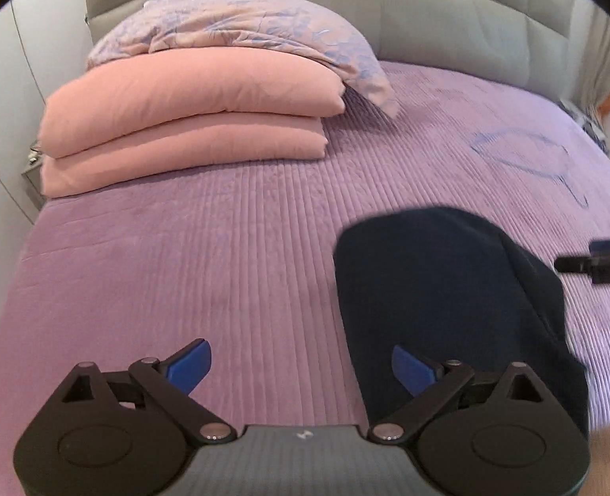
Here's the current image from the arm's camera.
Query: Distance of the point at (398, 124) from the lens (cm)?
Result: Looks like 51.6 cm.
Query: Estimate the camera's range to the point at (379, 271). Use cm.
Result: 23.3 cm or so.
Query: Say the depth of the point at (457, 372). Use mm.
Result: I'd say 83 mm.
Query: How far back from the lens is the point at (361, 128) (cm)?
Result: Roughly 50.5 cm.
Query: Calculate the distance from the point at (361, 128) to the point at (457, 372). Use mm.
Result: The distance is about 498 mm.
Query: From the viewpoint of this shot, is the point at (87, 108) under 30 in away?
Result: Yes
